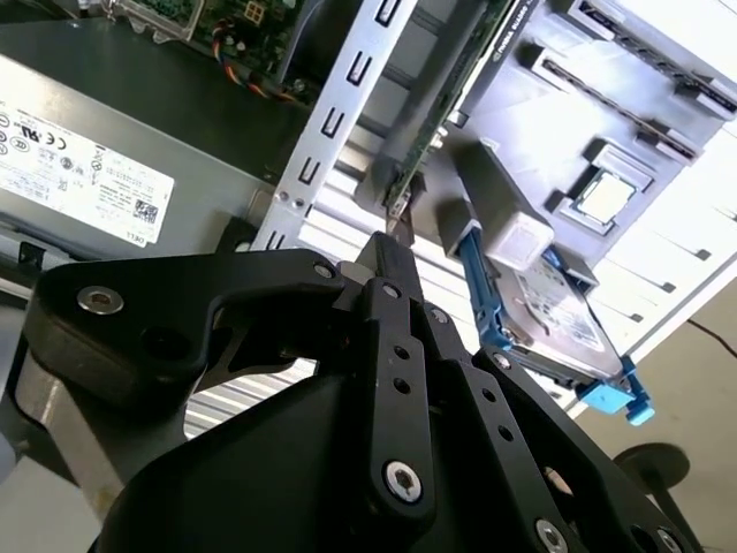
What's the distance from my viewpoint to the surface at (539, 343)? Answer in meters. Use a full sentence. The camera sees the surface at (539, 343) at a depth of 0.263 meters.
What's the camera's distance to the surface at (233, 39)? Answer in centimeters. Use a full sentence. In this image, the depth of the surface at (233, 39) is roughly 29.2 centimeters.
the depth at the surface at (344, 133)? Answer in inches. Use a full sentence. Looking through the camera, the surface at (344, 133) is about 7.0 inches away.
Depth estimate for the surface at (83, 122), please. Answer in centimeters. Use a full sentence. The distance between the lens and the surface at (83, 122) is 19.2 centimeters.
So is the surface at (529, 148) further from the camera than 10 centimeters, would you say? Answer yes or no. Yes
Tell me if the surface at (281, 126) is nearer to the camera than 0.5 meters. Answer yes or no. Yes
